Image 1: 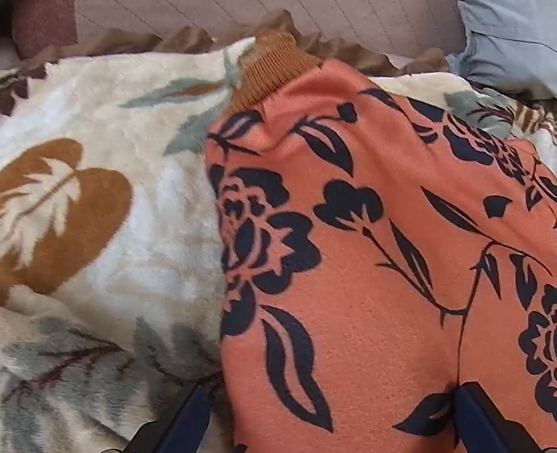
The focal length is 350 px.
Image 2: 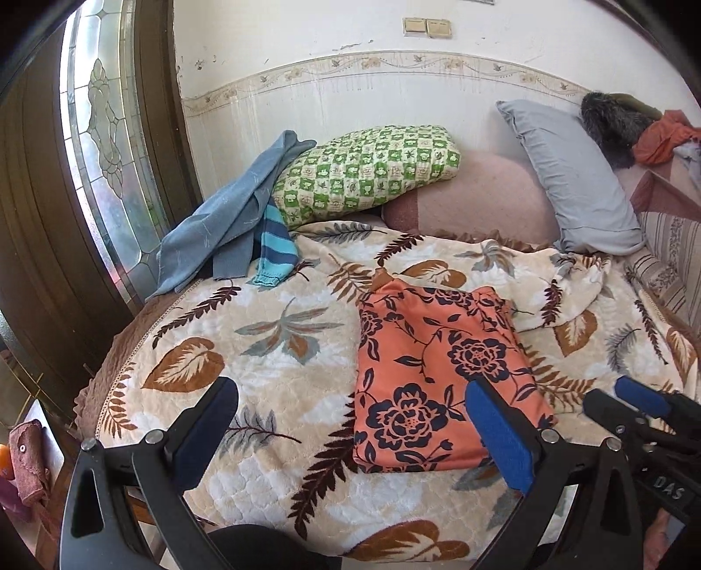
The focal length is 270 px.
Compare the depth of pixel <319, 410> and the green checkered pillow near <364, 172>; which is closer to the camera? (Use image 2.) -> pixel <319, 410>
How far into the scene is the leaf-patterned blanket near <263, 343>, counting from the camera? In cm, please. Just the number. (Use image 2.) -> 40.3
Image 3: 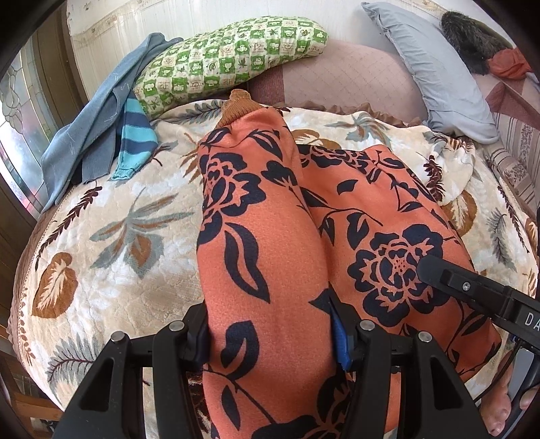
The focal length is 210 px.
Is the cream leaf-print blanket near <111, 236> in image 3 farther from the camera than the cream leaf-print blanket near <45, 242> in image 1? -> Yep
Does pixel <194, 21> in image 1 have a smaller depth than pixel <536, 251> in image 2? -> Yep
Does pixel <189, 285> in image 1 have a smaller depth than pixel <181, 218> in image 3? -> Yep
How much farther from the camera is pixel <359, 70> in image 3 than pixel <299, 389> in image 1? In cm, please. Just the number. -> 31.5
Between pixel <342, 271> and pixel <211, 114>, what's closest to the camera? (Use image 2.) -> pixel <342, 271>
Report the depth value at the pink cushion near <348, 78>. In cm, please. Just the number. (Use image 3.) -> 41.7
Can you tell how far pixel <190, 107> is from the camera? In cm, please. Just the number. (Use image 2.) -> 81.4
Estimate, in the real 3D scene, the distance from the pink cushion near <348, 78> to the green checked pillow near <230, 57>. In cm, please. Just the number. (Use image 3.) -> 31.4
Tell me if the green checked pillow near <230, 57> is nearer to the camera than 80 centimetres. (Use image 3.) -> Yep
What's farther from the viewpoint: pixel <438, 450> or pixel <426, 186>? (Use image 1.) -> pixel <426, 186>
